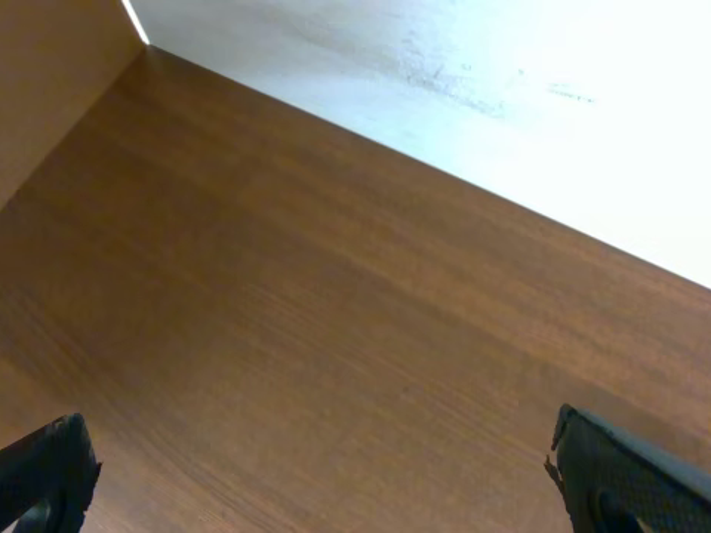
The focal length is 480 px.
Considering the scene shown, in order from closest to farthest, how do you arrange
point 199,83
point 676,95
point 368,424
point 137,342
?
1. point 676,95
2. point 368,424
3. point 137,342
4. point 199,83

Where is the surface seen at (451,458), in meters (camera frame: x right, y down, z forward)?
(0.088, 0.179, 0.452)

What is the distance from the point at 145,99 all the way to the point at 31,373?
36.5 centimetres

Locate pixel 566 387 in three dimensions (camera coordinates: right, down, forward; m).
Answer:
(0.203, 0.117, 0.473)

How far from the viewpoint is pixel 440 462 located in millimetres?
451

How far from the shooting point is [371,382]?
479 mm

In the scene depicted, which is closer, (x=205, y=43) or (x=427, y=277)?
(x=427, y=277)

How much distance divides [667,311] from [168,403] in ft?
1.685

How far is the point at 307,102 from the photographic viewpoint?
1.924 feet

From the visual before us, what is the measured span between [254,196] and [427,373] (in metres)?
0.280

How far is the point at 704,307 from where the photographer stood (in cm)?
50.0

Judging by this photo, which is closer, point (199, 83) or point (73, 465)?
point (73, 465)

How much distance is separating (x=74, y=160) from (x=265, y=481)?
0.454 metres

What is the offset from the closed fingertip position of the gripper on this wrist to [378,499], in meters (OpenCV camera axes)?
(0.026, 0.180, 0.345)

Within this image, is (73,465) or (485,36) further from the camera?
(485,36)

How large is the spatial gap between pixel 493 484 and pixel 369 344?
17.2 cm

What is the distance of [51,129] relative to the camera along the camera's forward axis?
578 millimetres

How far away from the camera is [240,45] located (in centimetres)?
55.5

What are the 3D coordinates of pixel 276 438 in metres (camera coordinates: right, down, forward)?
(-0.077, 0.167, 0.461)

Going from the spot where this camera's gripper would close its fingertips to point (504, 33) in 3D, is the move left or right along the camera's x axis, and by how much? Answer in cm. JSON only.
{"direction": "right", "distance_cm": 11.9}

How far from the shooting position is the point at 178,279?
0.525m

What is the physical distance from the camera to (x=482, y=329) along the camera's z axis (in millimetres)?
496

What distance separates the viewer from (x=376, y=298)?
51.2 cm

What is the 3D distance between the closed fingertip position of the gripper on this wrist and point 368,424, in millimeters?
388

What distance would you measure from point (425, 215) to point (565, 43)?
0.230 m

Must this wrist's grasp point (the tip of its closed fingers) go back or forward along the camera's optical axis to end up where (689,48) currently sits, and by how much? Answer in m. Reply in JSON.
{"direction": "forward", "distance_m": 0.219}

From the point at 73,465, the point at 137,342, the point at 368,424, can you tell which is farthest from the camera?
the point at 137,342
